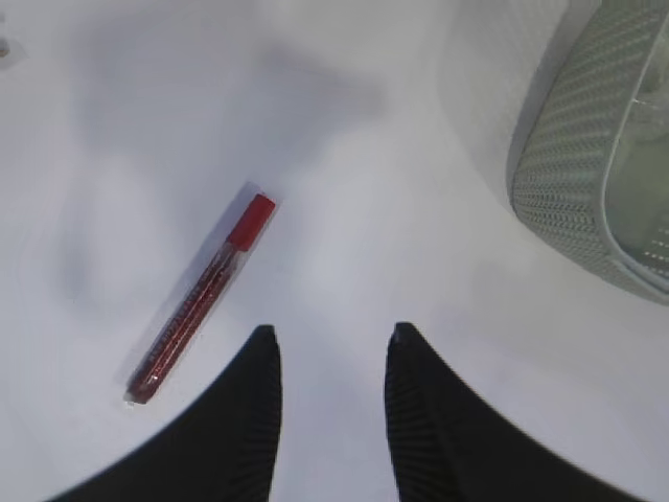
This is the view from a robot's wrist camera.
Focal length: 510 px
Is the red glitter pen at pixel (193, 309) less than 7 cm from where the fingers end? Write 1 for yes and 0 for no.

0

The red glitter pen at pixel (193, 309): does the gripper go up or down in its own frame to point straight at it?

down

